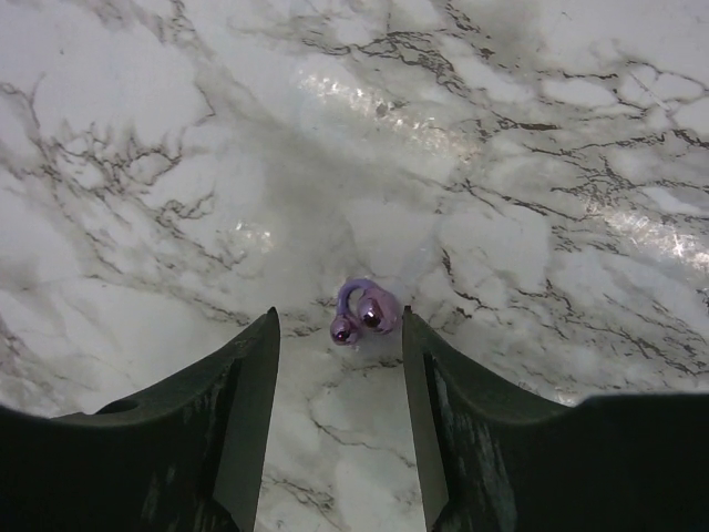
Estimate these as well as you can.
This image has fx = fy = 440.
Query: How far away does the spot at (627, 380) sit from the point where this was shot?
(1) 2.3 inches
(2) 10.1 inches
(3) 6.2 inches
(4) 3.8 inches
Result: 3
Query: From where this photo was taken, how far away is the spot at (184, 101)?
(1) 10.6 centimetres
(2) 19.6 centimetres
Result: 2
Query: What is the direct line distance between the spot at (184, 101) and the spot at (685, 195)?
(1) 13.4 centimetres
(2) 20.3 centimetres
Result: 2
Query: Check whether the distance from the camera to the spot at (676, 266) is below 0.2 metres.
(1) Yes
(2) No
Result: 1
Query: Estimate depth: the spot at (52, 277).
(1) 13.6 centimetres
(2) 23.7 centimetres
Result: 2
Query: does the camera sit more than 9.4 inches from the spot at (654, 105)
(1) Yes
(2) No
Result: 2
